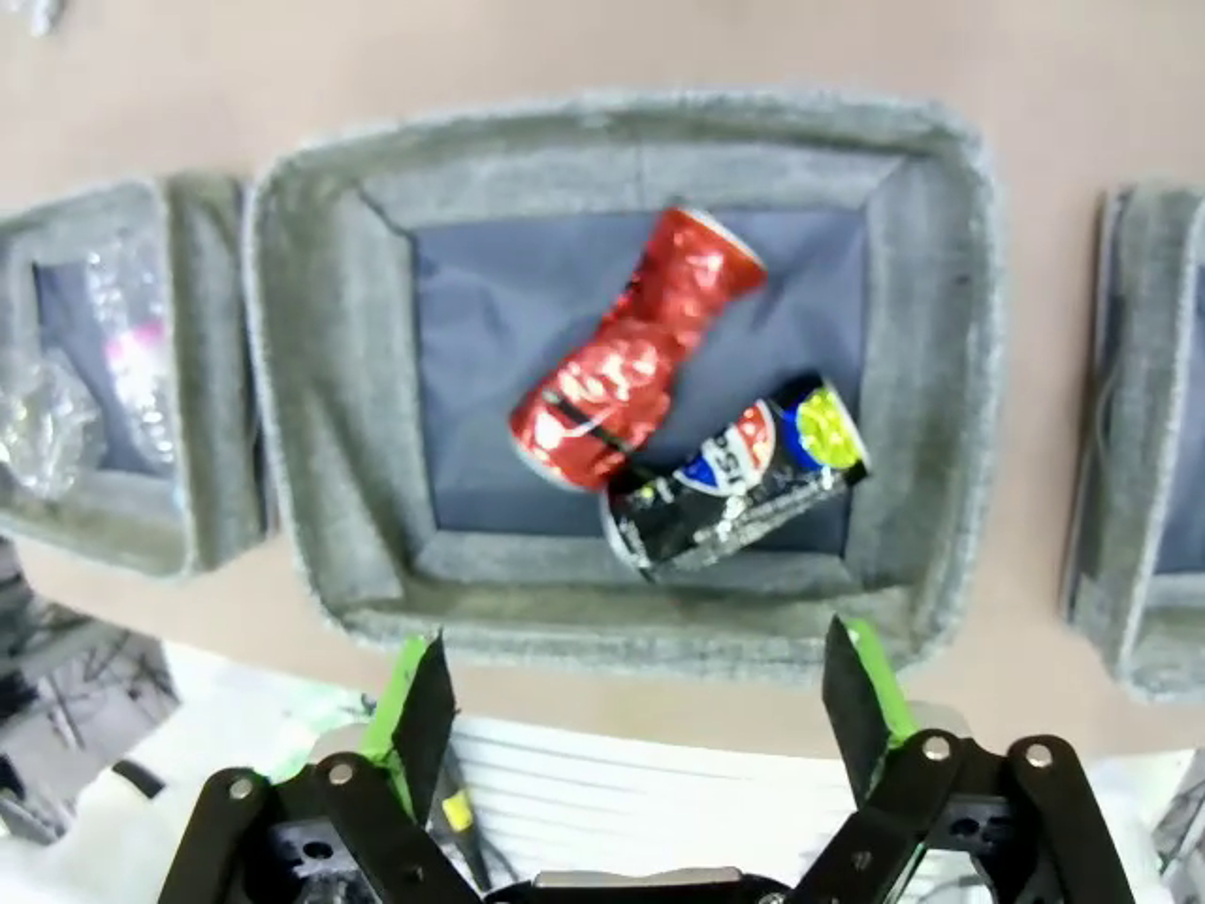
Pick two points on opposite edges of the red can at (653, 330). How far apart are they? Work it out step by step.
Actual span ≈ 12.3 cm
Edge pixels: (544, 475), (728, 231)
Span in the image = √((728 − 544)² + (475 − 231)²) = 306 px
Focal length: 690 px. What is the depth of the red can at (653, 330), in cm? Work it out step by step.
Depth = focal length × actual span ÷ span in the image = 690 × 12.3 ÷ 306 = 27.7 cm
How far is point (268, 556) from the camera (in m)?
0.399
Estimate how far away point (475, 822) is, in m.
0.617
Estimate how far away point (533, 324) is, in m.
0.315
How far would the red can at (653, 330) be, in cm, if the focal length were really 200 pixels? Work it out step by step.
Depth = focal length × actual span ÷ span in the image = 200 × 12.3 ÷ 306 = 8.0 cm
